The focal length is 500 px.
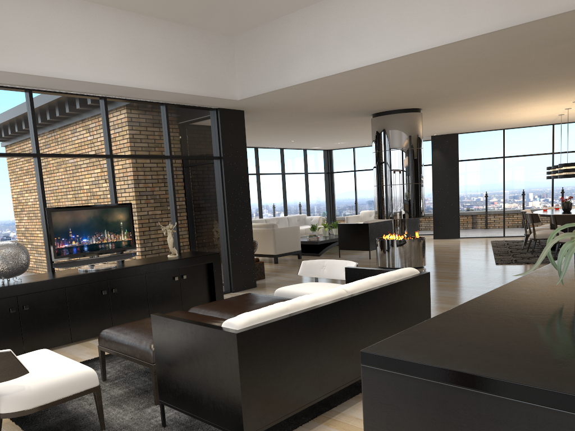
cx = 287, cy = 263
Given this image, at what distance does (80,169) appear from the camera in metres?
5.86

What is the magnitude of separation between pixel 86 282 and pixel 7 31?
8.19ft

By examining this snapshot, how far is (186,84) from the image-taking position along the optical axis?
611 cm

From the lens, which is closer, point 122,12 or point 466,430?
point 466,430

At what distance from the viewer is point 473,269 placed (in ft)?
27.4

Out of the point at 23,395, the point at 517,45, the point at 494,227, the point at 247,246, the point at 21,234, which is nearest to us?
the point at 23,395

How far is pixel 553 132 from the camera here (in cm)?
1202

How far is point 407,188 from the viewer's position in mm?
8499

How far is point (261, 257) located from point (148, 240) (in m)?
5.26

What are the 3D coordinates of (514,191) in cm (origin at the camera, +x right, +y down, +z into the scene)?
(576, -182, 1257)

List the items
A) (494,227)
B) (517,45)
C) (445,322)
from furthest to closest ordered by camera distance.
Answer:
(494,227) → (517,45) → (445,322)

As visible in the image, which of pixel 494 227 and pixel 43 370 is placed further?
pixel 494 227

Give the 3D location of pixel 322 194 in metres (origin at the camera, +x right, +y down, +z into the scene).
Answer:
(1.07, -2.12, 15.29)

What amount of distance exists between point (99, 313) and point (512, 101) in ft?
23.7

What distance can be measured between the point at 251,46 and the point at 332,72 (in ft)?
4.65

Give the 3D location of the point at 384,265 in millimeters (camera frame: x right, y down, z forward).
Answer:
(1738, 39, 8894)

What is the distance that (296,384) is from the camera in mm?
2849

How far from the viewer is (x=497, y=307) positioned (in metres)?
1.41

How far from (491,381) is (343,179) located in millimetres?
14800

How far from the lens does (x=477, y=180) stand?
12.9 metres

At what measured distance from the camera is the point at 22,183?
5.41 m

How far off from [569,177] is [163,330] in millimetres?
8284

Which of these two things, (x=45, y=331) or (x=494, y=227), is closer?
(x=45, y=331)
